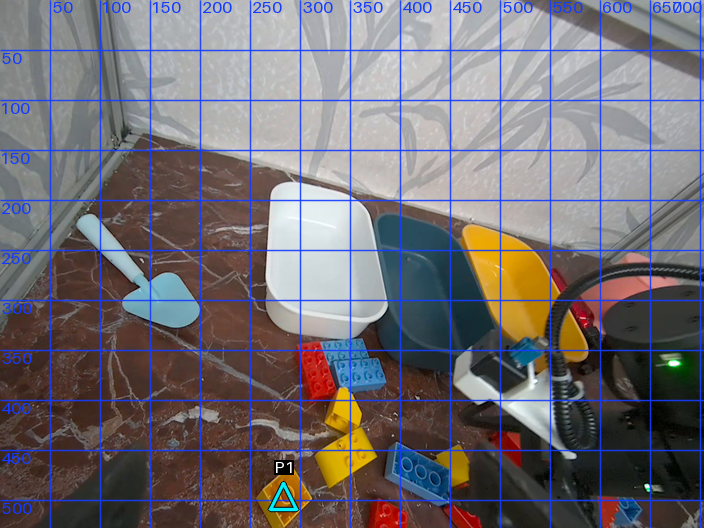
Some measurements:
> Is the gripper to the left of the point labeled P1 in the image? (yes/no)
no
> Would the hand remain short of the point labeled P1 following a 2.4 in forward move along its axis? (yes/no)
yes
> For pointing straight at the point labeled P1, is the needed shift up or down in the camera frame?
down
